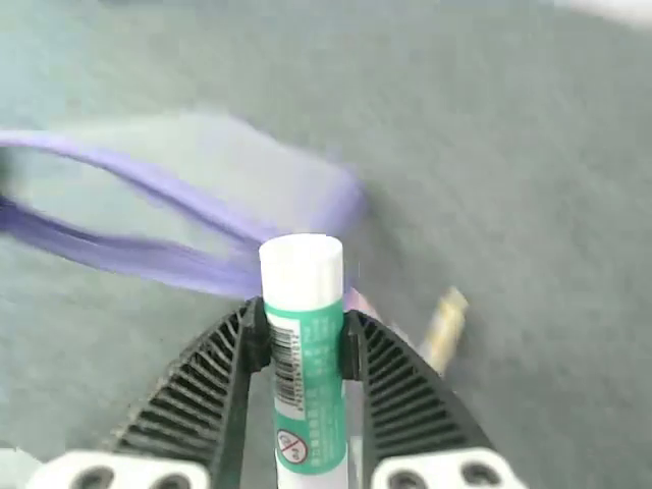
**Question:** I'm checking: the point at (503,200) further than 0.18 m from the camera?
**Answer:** Yes

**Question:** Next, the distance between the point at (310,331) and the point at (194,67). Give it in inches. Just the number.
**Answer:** 14.6

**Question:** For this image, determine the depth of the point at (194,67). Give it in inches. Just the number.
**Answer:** 16.7

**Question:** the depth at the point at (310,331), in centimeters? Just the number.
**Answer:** 12.6

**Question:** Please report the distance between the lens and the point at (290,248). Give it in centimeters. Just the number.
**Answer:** 13.1

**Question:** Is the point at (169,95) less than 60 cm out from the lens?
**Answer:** Yes

